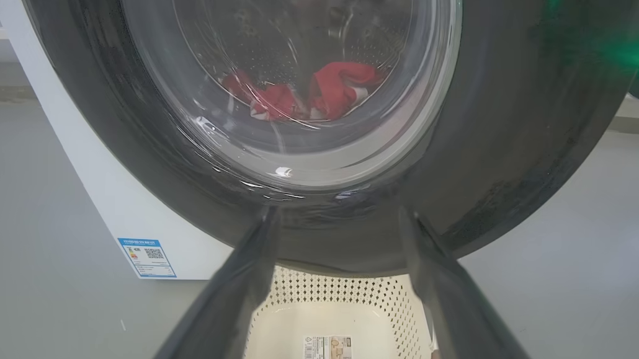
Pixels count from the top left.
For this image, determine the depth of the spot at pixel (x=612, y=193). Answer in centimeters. 87.8 cm
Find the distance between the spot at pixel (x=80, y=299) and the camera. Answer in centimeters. 60.1 cm
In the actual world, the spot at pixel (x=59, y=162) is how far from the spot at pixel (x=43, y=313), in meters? 0.524 m
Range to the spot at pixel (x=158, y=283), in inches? 24.8 in
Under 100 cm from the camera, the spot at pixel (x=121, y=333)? yes
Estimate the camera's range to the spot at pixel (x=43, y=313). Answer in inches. 22.8 in
